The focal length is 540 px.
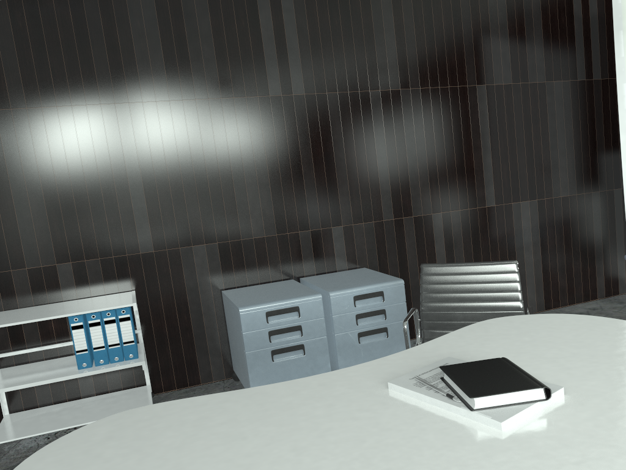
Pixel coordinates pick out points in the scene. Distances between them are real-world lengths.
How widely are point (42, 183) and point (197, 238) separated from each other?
91 centimetres

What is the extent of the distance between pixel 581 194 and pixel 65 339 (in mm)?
3838

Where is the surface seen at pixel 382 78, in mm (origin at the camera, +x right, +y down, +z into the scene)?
(474, -1063, 3674)

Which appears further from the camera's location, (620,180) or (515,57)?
(620,180)

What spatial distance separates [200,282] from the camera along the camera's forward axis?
3363mm

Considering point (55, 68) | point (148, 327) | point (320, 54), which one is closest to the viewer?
point (55, 68)

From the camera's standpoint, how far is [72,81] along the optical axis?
3.05m

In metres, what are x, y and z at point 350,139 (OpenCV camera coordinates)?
(0.25, -0.64, 3.62)

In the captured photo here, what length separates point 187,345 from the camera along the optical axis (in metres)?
3.38

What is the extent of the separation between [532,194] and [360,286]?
1822 millimetres

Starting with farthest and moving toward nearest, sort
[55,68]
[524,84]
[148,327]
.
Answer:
[524,84], [148,327], [55,68]

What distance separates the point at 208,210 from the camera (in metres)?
3.34

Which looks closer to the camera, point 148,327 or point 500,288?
point 500,288

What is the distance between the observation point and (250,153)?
11.2 feet

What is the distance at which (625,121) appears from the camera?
3.49m

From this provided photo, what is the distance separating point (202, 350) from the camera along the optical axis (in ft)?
11.2

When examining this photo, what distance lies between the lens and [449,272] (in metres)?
2.65

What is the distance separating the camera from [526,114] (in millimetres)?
4063

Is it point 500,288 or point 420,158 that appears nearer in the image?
point 500,288

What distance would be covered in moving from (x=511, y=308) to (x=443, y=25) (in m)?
2.22

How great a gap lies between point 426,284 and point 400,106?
154 cm

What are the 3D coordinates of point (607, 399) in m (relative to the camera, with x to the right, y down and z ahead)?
(0.58, 0.33, 1.08)

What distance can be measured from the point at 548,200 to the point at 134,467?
3889mm
